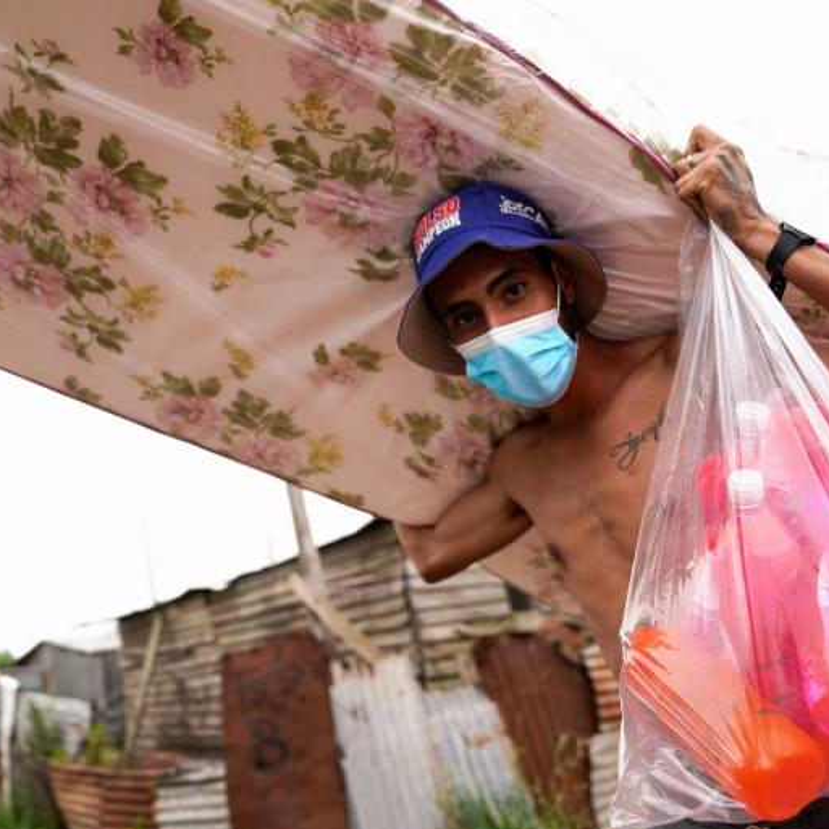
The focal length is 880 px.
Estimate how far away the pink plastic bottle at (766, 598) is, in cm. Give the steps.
Edges: (758, 469), (774, 709)
Real size: about 29.9 cm
Size in the image = sqrt((774 - 758)^2 + (709 - 469)^2) = 241 px
Depth = focal length * real size / size in the image = 880 * 29.9 / 241 = 109.2 cm
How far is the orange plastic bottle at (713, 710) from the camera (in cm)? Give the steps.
Edges: (634, 629), (809, 804)
Real size: about 30.0 cm
Size in the image = sqrt((809 - 634)^2 + (804 - 629)^2) = 247 px
Depth = focal length * real size / size in the image = 880 * 30.0 / 247 = 106.9 cm
